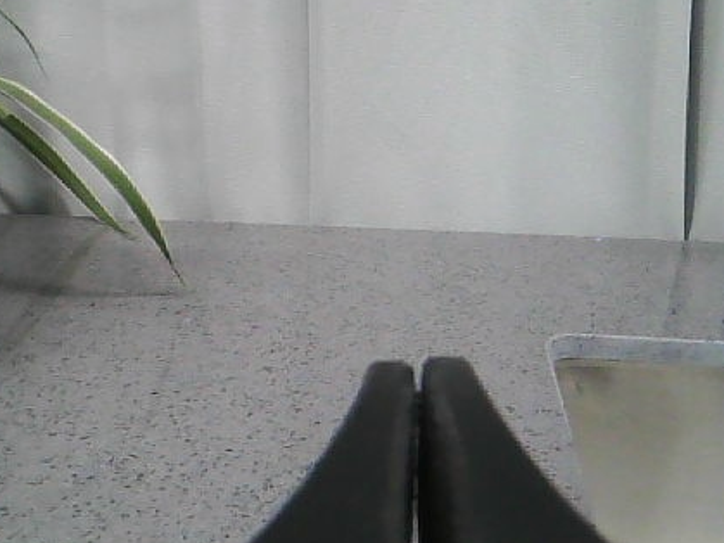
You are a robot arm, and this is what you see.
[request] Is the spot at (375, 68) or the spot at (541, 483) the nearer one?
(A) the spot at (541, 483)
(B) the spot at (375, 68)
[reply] (A)
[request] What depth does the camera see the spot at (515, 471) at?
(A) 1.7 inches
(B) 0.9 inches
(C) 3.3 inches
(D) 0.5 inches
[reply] (C)
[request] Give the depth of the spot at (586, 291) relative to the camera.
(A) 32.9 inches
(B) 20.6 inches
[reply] (B)
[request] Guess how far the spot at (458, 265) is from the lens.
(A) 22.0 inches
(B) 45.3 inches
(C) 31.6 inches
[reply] (A)
